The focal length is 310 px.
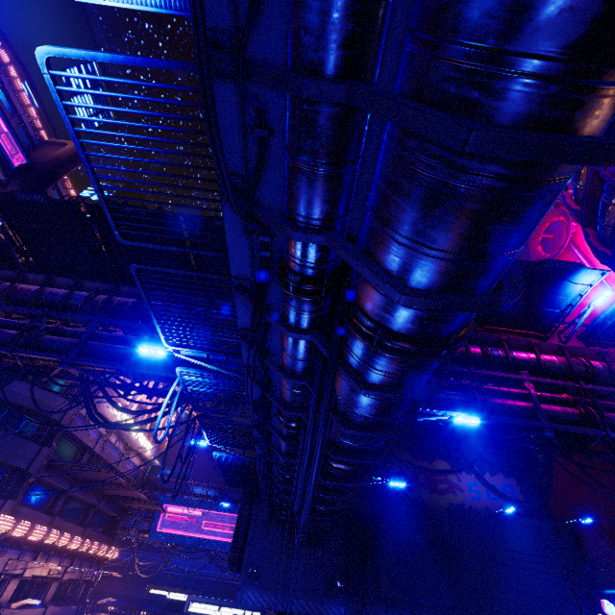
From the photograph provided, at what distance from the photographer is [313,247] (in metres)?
4.04

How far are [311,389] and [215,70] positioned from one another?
17.1ft

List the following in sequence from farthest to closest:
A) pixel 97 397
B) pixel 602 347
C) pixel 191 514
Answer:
1. pixel 191 514
2. pixel 602 347
3. pixel 97 397

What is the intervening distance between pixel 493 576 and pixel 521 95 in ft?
83.1

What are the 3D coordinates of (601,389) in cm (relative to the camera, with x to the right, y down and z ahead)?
(1328, 372, 1391)

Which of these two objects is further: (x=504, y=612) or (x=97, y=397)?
(x=504, y=612)

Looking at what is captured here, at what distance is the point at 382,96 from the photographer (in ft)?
7.91

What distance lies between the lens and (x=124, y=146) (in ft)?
15.0

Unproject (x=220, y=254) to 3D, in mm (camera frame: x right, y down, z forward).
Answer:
(-1644, -1008, 5812)

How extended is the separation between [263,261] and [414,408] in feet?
13.3

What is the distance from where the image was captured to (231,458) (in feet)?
49.4

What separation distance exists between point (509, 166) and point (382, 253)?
1331mm

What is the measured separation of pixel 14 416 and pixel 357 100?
2685 centimetres

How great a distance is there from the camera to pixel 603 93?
196 centimetres

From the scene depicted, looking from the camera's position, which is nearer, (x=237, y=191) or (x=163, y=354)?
(x=237, y=191)

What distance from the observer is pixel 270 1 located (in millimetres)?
3107

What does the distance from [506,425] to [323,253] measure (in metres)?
13.6

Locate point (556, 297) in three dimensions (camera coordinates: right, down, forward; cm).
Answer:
(1138, -46, 1404)

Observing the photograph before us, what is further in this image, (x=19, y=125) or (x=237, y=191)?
(x=19, y=125)

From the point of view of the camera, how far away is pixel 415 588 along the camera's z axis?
1814 cm

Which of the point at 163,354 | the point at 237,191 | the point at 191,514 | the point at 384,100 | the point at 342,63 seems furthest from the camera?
the point at 191,514

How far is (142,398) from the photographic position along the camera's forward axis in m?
28.2

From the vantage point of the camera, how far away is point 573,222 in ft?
74.8
